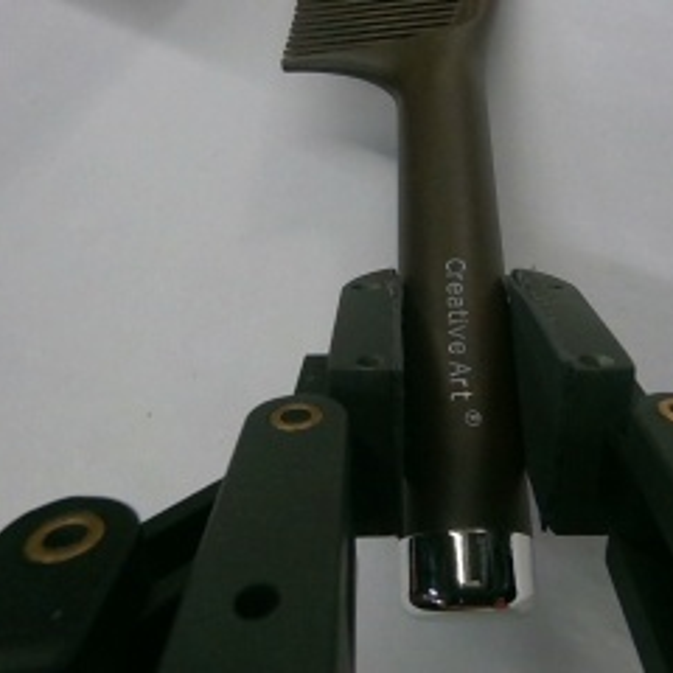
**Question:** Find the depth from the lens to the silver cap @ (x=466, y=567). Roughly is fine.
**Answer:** 8 cm.

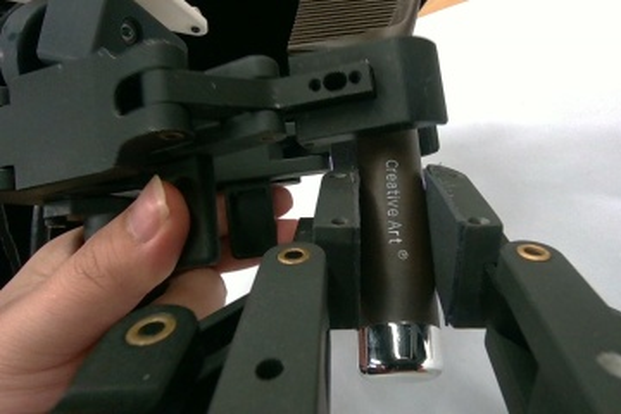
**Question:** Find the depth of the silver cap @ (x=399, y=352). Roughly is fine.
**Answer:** 8 cm.

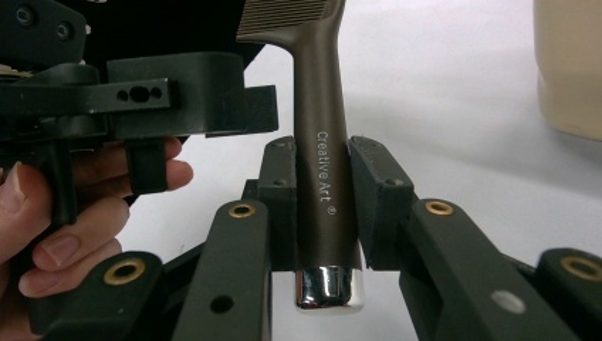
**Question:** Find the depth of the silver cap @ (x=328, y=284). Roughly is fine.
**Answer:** 8 cm.

